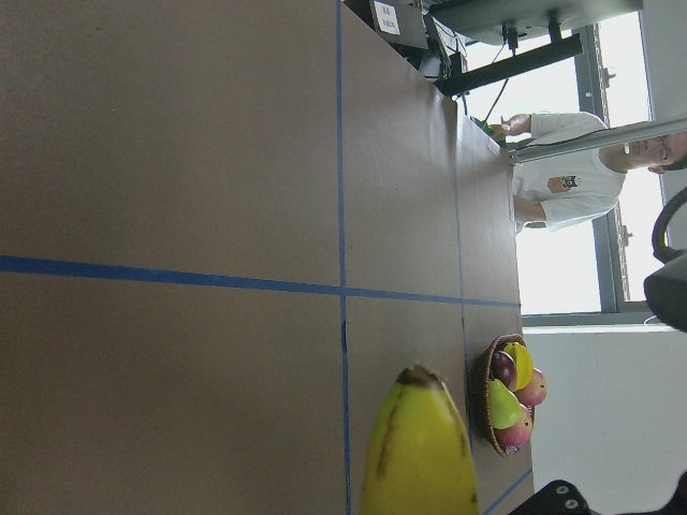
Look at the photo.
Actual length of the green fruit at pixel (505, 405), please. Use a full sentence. Physically, the green fruit at pixel (505, 405) is about 0.079 m in length.
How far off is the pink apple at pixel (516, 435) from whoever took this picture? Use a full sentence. The camera's distance to the pink apple at pixel (516, 435) comes out to 0.930 m.
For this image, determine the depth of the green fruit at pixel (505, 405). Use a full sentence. The green fruit at pixel (505, 405) has a depth from the camera of 0.886 m.
